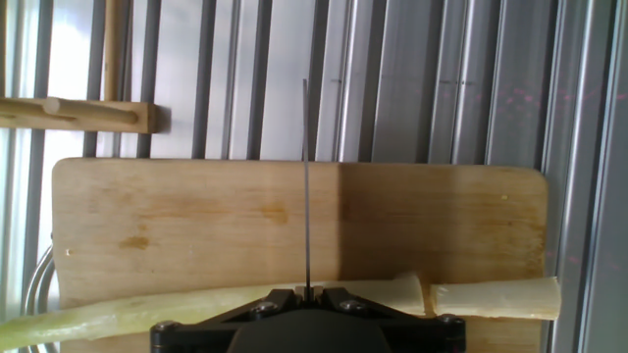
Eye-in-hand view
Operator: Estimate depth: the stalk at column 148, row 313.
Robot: ~29.4 cm
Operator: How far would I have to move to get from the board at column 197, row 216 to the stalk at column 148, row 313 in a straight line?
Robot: ~7.0 cm
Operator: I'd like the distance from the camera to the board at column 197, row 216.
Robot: ~30.4 cm
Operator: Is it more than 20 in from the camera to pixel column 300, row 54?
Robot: No
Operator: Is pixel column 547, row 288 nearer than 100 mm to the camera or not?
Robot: No
